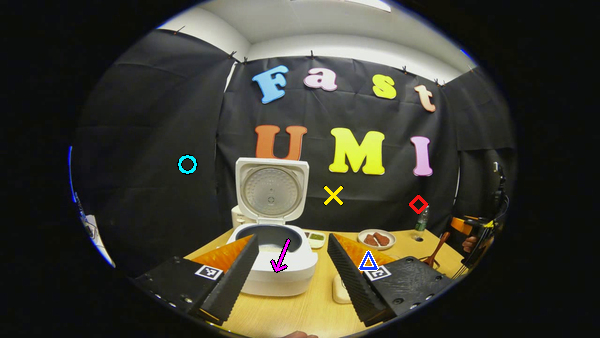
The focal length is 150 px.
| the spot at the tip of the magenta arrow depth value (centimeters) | 22.9 |
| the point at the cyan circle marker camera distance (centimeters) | 69.1 |
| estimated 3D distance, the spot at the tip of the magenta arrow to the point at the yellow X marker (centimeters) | 67.3 |
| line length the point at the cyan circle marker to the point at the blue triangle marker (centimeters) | 94.6 |
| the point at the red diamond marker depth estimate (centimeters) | 76.1 |
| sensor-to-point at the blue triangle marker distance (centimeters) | 8.2 |
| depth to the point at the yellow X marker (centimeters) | 85.4 |
